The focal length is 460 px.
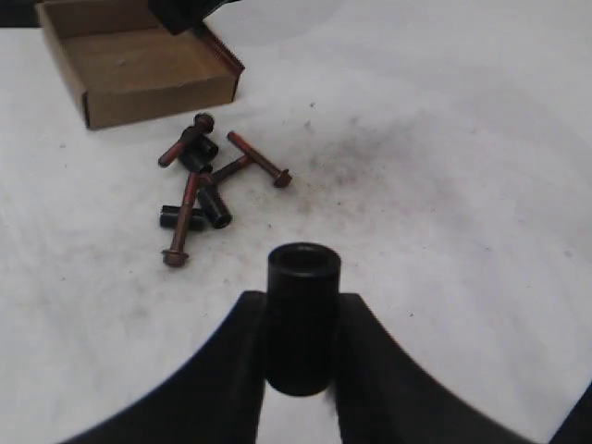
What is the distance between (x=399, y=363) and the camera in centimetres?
8.3

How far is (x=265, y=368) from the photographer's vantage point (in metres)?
0.11

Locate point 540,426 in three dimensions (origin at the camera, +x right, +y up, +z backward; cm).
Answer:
(17.3, -16.0, -32.7)

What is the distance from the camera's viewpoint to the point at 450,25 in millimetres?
739

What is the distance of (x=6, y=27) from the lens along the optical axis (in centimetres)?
48.8

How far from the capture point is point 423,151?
50.9 cm

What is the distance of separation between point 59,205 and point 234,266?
0.14 m

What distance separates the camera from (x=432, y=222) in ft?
1.44

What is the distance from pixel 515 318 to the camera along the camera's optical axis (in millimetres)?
386

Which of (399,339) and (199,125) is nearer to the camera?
(399,339)

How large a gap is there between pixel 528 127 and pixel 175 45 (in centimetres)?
44.8

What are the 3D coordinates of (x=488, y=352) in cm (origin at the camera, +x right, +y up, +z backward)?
(14.9, -11.7, -35.8)

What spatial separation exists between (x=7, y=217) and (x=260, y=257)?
190 millimetres

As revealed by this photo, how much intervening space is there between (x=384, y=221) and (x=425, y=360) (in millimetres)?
132

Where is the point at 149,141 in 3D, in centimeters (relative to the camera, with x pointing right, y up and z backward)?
(-13.7, 5.7, -42.7)

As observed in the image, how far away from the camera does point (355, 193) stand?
44.2 centimetres

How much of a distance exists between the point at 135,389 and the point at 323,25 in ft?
1.75

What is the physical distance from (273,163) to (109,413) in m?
0.25

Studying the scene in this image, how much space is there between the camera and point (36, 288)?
0.31m

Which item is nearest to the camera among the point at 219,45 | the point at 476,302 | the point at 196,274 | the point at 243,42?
the point at 196,274

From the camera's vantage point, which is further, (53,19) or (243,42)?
(243,42)

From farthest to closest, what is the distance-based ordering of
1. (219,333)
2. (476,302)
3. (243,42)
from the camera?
(243,42), (476,302), (219,333)
